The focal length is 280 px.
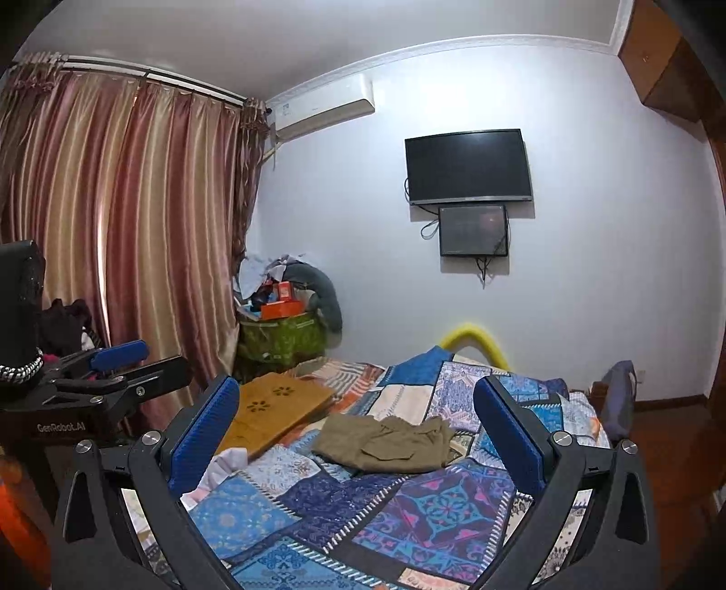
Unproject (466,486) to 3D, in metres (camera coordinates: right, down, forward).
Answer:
(0.194, 0.321, 0.379)

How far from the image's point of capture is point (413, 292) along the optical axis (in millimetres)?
1722

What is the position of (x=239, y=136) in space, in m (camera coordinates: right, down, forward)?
(-0.983, -1.407, 1.950)

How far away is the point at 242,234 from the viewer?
213.0 centimetres

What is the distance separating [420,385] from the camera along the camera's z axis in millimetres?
843

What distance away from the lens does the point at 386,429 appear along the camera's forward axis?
63.0cm

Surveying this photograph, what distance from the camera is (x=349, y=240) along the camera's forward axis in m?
1.888

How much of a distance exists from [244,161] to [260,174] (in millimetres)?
250

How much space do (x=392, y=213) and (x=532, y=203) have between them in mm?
877

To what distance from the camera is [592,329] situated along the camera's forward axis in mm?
1191

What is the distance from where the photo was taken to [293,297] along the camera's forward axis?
5.952 feet

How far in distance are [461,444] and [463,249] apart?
1176 mm

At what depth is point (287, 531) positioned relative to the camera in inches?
11.92

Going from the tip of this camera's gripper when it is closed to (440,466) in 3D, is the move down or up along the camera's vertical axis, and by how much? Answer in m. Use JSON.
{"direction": "down", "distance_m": 0.274}

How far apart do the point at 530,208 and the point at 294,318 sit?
1580 mm

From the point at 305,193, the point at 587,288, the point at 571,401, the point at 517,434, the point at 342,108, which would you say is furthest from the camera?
the point at 305,193

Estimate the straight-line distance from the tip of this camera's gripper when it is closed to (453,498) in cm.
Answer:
40.1

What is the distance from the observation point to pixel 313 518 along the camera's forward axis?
336mm

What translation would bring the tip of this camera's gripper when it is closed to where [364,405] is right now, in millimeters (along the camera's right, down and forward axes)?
(30, 284, 694)

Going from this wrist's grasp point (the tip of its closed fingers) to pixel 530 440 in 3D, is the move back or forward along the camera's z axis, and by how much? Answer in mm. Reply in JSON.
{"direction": "back", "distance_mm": 60}

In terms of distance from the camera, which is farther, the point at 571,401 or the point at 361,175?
the point at 361,175

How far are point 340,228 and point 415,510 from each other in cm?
178.6

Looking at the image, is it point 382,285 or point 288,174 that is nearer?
point 382,285

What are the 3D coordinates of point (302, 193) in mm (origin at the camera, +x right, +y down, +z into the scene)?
(-398, -830, 2030)

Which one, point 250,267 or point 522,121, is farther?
point 250,267

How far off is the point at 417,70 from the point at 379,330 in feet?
6.153

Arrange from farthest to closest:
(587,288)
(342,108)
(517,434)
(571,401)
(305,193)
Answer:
(305,193) → (342,108) → (587,288) → (571,401) → (517,434)
